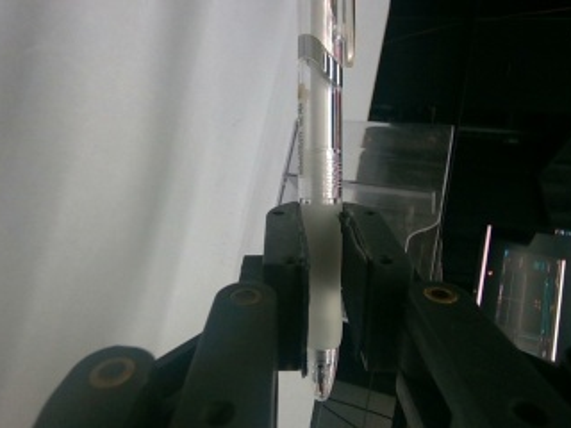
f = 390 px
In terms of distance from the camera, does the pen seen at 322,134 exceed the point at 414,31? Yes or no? no
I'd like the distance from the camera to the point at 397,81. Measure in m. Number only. 1.73
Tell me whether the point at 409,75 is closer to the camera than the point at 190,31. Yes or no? no
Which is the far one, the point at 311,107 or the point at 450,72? point at 450,72
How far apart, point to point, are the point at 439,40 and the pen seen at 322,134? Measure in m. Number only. 1.85
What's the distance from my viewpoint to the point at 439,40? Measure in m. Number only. 1.65
